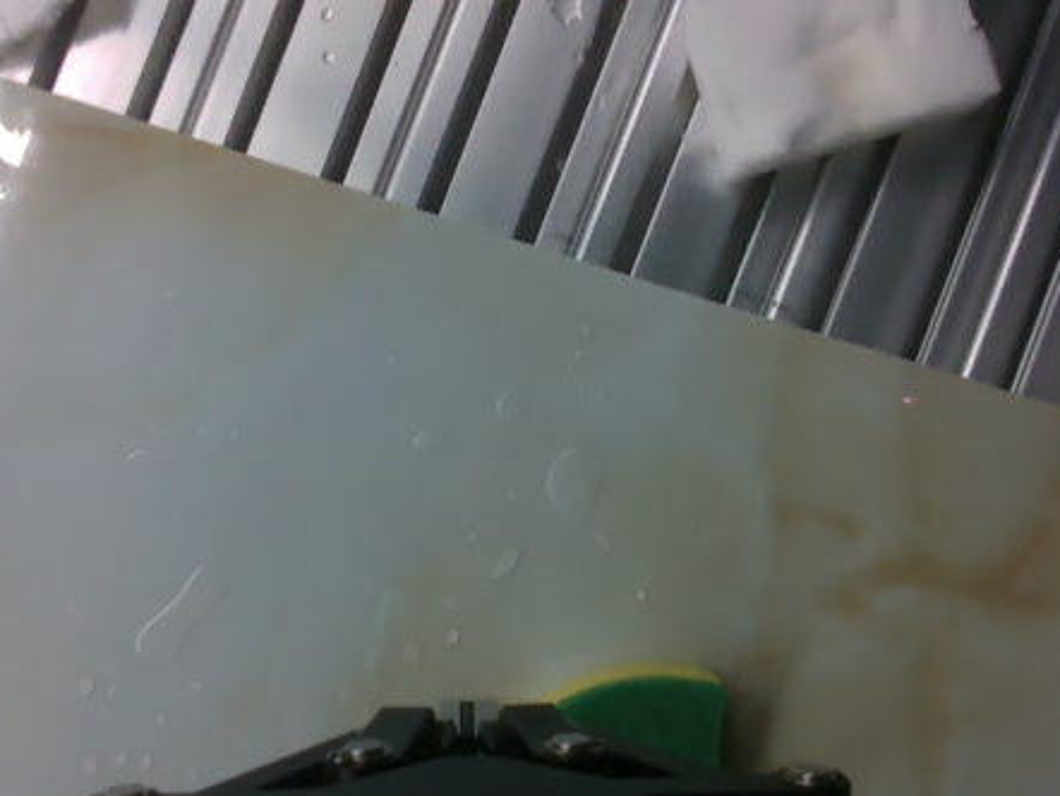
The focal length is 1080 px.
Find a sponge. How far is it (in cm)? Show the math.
Pixel: (653, 706)
Edges: (578, 680), (720, 723)
Span in pixels = √((720 − 578)² + (723 − 680)²) = 148 px
Real span ≈ 5.8 cm
Depth = focal length × real span / span in pixels = 1080 × 5.8 / 148 = 42.3 cm
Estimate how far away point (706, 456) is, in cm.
43.1
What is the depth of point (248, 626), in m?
0.428
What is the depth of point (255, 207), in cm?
42.9
